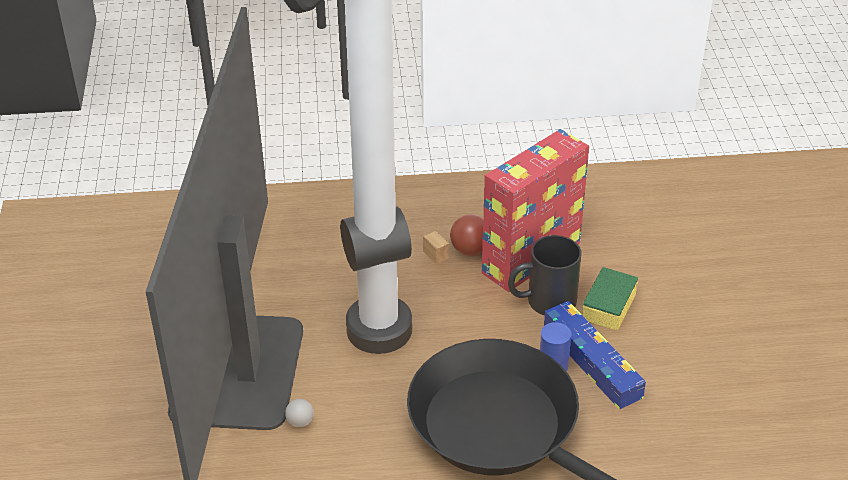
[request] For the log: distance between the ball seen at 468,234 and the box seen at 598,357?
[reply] The ball seen at 468,234 and the box seen at 598,357 are 0.31 metres apart.
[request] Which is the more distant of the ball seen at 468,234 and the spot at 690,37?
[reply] Comparing the ball seen at 468,234 with the spot at 690,37, the object at greater depth is the spot at 690,37.
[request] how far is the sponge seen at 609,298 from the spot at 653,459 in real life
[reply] Measured point to point, the spot at 653,459 and the sponge seen at 609,298 are 0.28 metres apart.
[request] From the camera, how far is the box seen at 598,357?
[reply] The camera sees the box seen at 598,357 at a depth of 1.91 metres.
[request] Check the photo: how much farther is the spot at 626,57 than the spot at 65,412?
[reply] The spot at 626,57 sits deeper in the scene than the spot at 65,412, by 1.66 metres.
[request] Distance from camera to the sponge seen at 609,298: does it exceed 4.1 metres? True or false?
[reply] false
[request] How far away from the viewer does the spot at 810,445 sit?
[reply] The distance between the lens and the spot at 810,445 is 1.84 metres.
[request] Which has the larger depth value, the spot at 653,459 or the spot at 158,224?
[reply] Between the spot at 158,224 and the spot at 653,459, the one that lies farther from the camera is the spot at 158,224.
